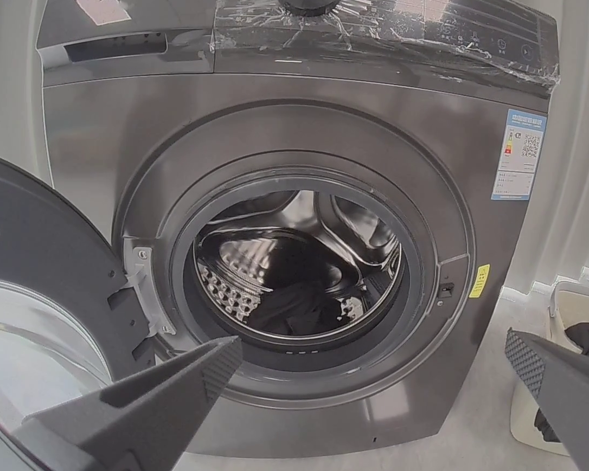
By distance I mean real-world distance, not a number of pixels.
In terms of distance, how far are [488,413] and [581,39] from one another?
122.1 cm

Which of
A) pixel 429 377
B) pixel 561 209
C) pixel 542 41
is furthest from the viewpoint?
pixel 561 209

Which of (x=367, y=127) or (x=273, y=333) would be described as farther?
(x=273, y=333)

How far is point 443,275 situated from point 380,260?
1.113 feet

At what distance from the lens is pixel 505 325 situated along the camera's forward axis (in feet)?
2.71

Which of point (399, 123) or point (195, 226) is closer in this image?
point (399, 123)

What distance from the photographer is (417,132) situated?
0.25 meters

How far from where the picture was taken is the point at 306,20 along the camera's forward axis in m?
0.20

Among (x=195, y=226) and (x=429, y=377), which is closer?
(x=195, y=226)

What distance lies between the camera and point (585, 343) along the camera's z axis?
30.1 cm

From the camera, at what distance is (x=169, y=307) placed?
1.189ft

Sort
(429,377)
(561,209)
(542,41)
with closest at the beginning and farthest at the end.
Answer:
(542,41) < (429,377) < (561,209)

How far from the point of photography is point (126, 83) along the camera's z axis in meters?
0.24

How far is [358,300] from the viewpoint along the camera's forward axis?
0.68 m

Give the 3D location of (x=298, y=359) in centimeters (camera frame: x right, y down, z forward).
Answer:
(0.1, 20.0, 44.7)

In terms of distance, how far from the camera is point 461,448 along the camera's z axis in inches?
19.88

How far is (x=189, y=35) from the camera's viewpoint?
0.21m

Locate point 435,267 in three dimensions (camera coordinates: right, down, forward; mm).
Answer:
(177, 45, 330)

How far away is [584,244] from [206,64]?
1.55 metres

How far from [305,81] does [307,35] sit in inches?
1.61

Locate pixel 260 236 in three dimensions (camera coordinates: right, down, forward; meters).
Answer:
(-0.078, 0.003, 0.657)

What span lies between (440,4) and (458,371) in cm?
54.7

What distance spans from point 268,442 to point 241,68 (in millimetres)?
621
